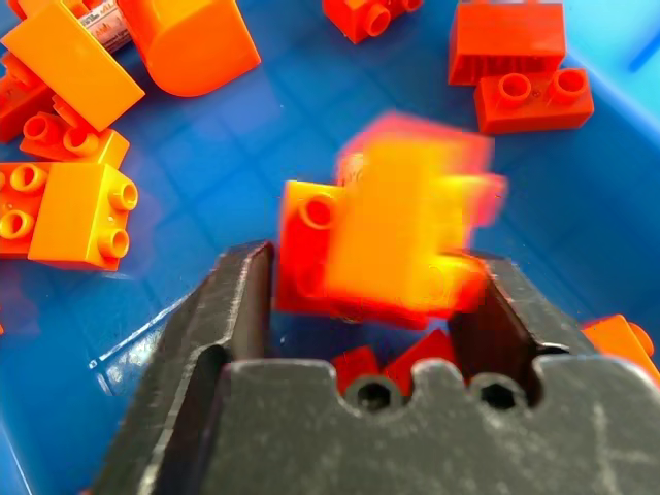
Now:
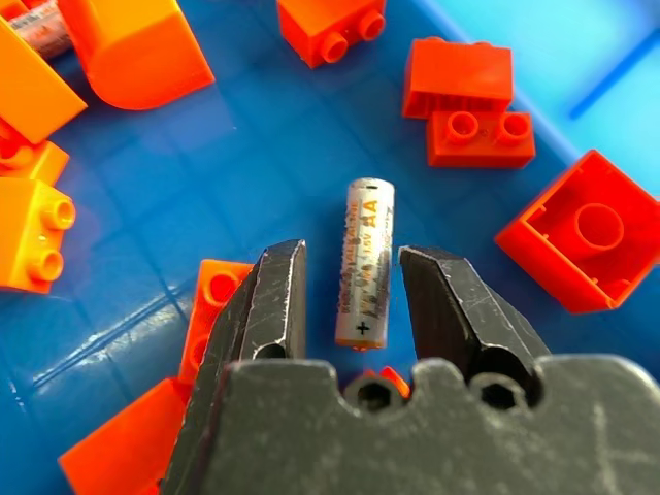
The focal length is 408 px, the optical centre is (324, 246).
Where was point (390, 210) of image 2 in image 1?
moved
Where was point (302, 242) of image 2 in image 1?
moved
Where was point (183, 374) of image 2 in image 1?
hidden
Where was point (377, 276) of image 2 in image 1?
moved
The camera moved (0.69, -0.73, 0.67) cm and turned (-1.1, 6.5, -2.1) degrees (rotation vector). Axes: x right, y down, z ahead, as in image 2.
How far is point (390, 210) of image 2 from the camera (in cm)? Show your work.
In image 1: it moved, so can't triangulate
Depth ~ 12.0 cm
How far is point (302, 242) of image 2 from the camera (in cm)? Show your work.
In image 1: it moved, so can't triangulate
Depth ~ 9.7 cm
